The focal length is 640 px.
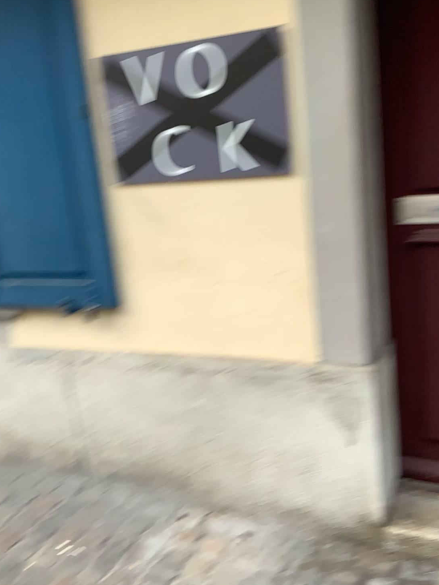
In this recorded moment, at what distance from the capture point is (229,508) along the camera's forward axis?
7.16ft

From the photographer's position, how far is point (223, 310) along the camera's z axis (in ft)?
6.55

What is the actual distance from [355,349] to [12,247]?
4.01 feet

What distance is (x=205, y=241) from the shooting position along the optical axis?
77.1 inches

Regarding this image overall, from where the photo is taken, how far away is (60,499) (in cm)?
236

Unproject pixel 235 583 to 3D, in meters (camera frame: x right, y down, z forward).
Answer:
(0.05, 0.86, 1.90)

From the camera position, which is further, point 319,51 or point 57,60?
point 57,60

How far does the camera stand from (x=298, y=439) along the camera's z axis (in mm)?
1991

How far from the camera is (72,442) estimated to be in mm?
2423

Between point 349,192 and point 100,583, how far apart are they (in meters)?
1.37

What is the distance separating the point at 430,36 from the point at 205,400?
127 centimetres

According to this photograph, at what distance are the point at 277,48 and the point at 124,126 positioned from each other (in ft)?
1.76

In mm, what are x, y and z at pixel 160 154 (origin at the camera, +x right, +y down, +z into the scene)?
(-178, -416, 1922)

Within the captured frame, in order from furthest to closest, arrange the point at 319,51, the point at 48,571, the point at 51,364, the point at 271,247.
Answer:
1. the point at 51,364
2. the point at 48,571
3. the point at 271,247
4. the point at 319,51

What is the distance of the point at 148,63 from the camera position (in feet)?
6.09

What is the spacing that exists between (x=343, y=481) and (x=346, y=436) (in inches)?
6.1

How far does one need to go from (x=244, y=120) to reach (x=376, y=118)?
15.5 inches

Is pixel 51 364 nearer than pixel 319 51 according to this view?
No

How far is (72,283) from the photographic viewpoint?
7.16 ft

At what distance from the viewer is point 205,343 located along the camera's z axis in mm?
2056

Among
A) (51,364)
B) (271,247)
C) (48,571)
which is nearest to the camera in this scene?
(271,247)

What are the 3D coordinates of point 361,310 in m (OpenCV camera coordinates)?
(0.40, 0.05, 1.82)

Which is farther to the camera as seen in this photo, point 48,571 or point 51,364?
point 51,364
